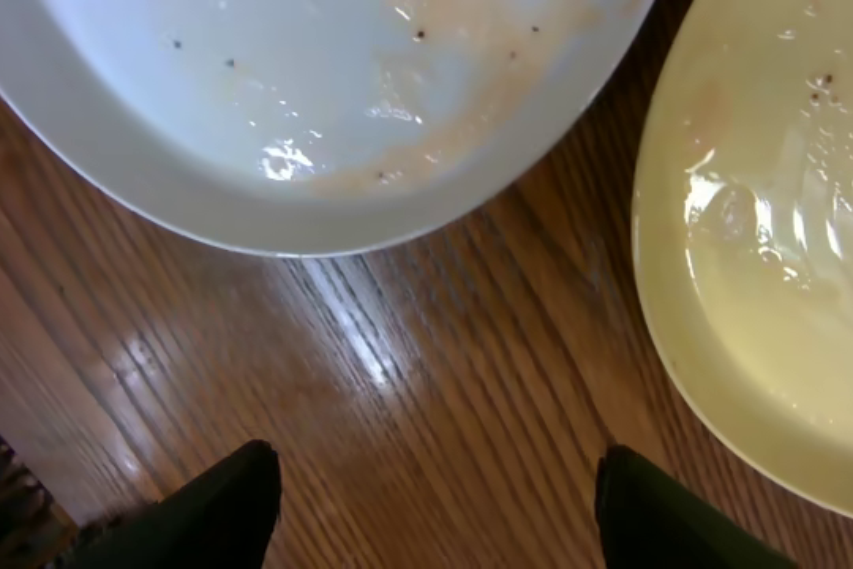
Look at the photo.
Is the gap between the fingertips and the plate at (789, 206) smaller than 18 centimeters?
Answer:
yes
